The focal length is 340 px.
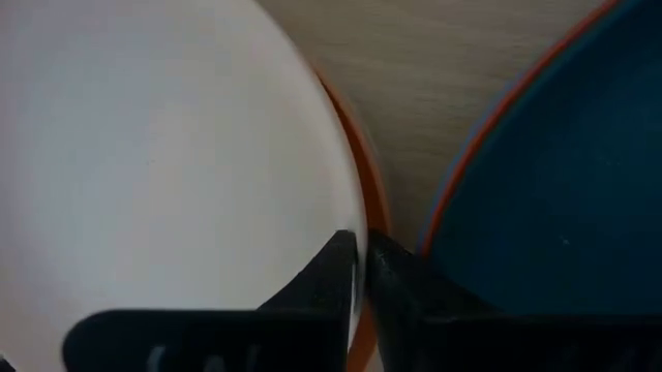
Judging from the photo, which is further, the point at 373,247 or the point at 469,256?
the point at 469,256

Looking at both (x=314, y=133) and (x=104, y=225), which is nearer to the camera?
(x=314, y=133)

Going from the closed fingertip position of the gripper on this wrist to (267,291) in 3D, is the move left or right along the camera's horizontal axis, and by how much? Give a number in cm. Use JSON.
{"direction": "left", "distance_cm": 3.7}

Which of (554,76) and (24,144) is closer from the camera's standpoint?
(554,76)

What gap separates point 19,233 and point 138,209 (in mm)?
64

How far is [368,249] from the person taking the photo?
3.76 inches

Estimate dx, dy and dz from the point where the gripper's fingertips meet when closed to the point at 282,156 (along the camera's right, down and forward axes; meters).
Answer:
(-0.028, -0.031, 0.012)

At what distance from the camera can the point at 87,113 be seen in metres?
0.14

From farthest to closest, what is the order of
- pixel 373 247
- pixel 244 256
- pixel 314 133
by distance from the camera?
pixel 244 256 > pixel 314 133 > pixel 373 247

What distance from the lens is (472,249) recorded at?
0.13 metres

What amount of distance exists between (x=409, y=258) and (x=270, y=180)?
0.214ft

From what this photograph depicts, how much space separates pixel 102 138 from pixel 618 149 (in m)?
0.20

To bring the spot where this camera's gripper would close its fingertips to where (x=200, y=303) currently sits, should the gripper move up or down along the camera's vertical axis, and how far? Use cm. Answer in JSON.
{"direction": "down", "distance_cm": 3.2}

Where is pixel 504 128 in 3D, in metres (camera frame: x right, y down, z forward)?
(0.061, -0.022, 0.119)

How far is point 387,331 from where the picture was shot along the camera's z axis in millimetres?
81

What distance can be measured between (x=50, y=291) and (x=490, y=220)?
203 millimetres

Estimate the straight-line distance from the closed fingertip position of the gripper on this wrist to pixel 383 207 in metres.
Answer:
0.03

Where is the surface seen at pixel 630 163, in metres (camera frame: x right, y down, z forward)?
(0.104, -0.009, 0.115)

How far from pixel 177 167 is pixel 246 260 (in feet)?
0.16

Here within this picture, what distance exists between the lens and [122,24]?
4.79 inches

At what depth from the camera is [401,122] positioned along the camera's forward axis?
125 millimetres

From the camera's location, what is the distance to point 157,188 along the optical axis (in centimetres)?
14.4

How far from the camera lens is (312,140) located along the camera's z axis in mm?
114

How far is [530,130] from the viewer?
118mm

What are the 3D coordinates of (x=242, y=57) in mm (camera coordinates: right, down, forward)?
(-31, -45, 113)

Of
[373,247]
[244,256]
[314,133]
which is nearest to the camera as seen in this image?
[373,247]

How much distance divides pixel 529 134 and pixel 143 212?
0.16 meters
